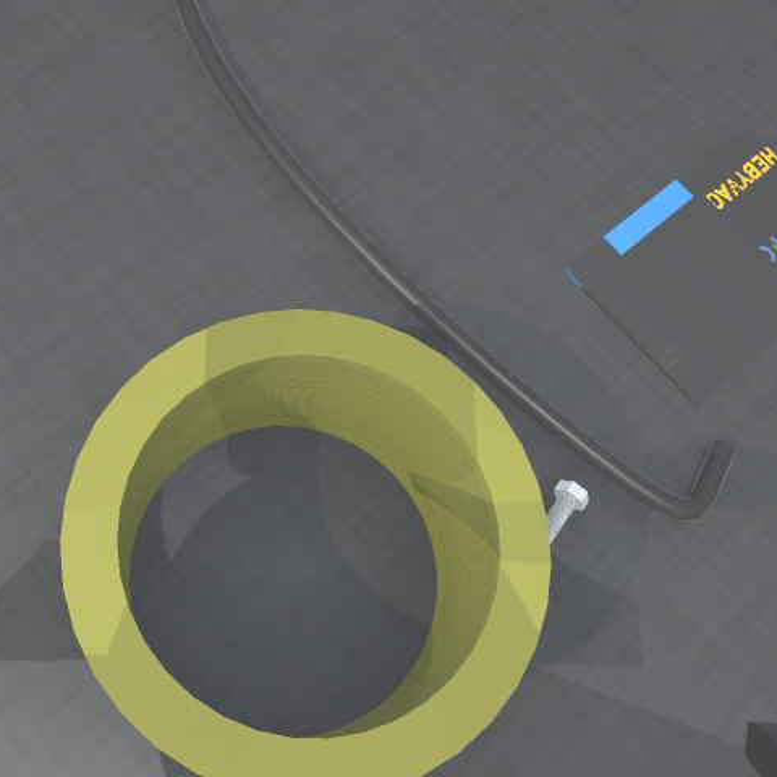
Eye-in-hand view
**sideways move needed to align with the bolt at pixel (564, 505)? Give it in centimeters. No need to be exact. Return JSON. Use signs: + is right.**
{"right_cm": 7}

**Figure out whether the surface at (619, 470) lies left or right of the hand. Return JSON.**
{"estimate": "right"}

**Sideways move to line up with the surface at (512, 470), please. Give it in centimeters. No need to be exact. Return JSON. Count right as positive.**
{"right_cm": 5}

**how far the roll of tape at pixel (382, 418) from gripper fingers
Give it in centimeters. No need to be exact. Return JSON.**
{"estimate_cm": 12}

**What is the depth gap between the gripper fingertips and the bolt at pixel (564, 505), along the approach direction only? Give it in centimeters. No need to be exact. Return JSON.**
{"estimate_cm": 13}

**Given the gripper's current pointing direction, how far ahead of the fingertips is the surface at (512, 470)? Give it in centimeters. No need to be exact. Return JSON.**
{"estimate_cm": 9}

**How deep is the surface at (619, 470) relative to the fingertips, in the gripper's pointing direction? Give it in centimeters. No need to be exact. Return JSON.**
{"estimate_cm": 14}

